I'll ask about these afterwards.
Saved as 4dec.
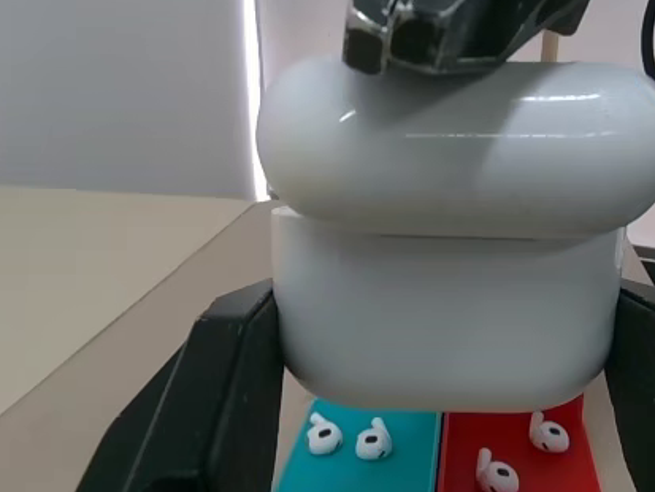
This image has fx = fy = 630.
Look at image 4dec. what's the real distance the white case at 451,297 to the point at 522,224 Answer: 1.6 cm.
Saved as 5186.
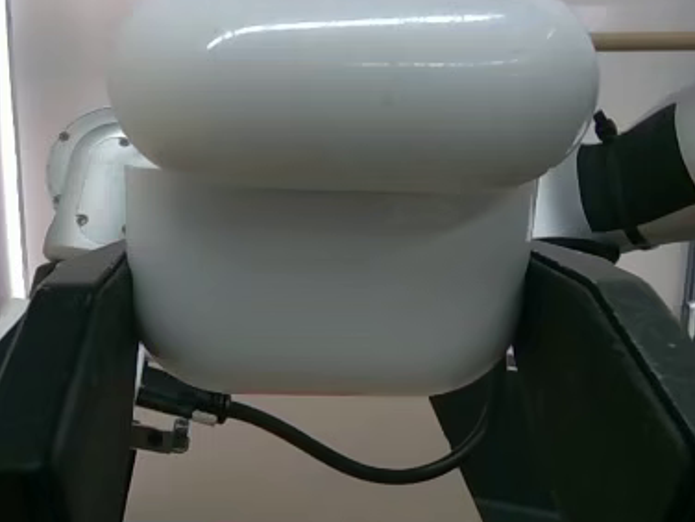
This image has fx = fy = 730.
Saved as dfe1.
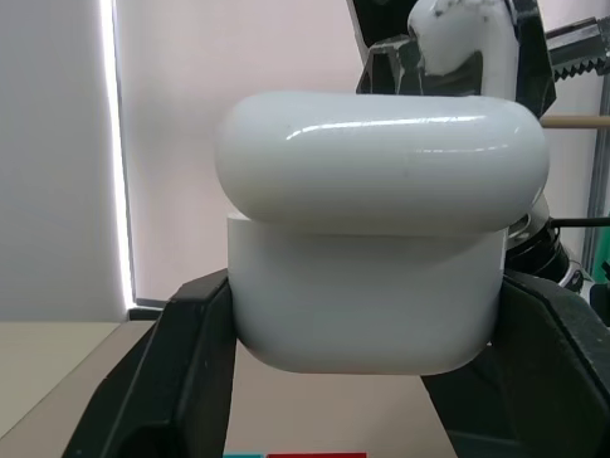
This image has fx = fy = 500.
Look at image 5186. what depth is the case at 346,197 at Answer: 8.4 cm.
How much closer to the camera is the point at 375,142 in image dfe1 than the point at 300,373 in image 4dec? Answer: 2.2 cm.
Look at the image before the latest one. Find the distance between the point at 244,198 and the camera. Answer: 8.4 cm.
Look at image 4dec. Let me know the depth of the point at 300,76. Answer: 7.5 cm.
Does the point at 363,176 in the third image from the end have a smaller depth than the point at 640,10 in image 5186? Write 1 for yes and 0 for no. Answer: 1
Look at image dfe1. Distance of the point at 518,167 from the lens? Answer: 7.2 cm.
